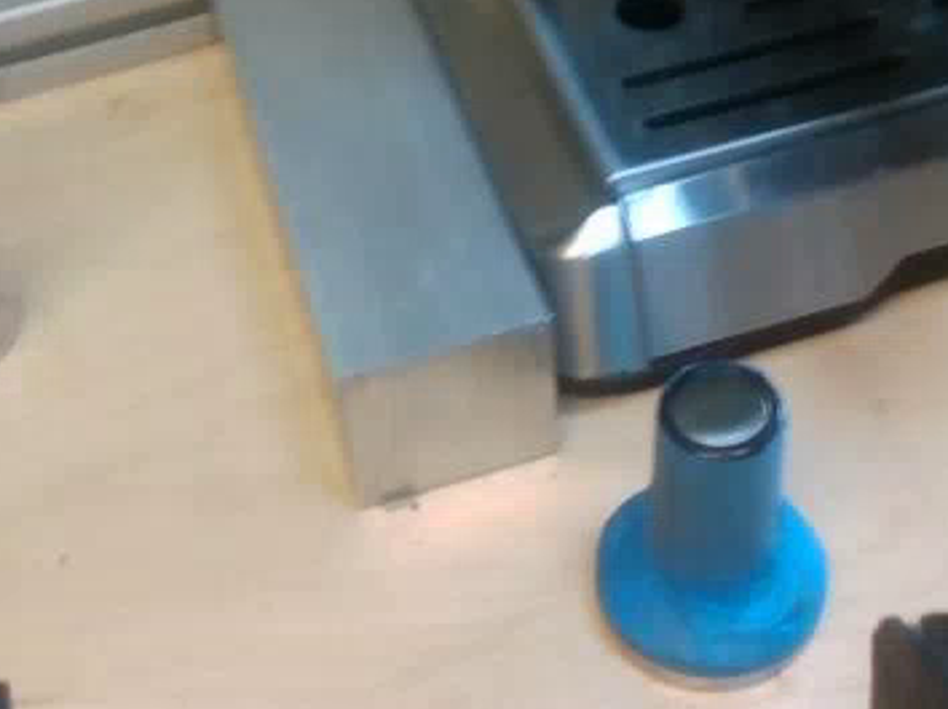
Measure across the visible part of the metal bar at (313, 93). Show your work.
Actual size ≈ 4.9 cm
Endpoints: (247, 112), (435, 59)
Size in pixels = √((435 − 247)² + (112 − 59)²) = 195 px
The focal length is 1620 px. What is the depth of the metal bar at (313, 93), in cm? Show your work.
Depth = focal length × actual size / size in pixels = 1620 × 4.9 / 195 = 40.7 cm
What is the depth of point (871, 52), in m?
0.385
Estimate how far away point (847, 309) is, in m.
0.414
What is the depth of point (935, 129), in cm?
37.2
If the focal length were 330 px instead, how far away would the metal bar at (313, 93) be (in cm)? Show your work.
Depth = focal length × actual size / size in pixels = 330 × 4.9 / 195 = 8.3 cm
